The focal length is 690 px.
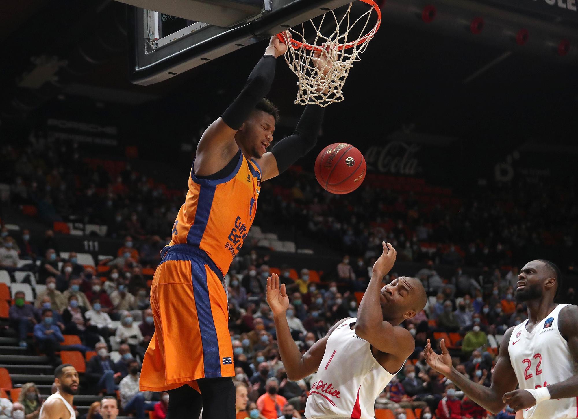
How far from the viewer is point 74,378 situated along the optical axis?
639 cm

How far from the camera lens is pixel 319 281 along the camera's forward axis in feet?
53.4

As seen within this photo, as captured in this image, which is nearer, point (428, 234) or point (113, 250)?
point (113, 250)

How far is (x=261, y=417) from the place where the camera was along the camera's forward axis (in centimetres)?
877

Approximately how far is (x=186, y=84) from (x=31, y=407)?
38.9 feet

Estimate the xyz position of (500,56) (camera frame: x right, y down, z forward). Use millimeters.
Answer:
(5840, -4211, 19188)

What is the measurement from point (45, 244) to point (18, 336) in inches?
117

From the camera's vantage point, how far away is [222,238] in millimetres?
3188

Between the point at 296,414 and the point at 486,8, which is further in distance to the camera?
the point at 486,8

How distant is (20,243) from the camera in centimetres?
1341

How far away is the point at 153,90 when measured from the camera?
64.1 feet

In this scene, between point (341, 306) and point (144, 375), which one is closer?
point (144, 375)

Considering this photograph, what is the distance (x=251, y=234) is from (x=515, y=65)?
29.3 ft

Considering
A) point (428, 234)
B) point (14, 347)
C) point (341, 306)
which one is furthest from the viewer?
point (428, 234)

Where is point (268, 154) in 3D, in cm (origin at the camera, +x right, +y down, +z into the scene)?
(-11, -29, 369)

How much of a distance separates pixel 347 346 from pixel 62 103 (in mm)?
17881

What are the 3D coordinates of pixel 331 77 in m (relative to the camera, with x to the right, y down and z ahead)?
(0.25, -0.77, 4.08)

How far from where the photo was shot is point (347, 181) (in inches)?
169

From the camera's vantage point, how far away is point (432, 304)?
16125 millimetres

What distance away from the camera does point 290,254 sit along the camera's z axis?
55.4ft

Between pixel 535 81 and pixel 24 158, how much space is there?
14.5 m

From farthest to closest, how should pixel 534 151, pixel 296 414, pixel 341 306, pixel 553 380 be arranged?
1. pixel 534 151
2. pixel 341 306
3. pixel 296 414
4. pixel 553 380

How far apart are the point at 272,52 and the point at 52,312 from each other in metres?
8.31
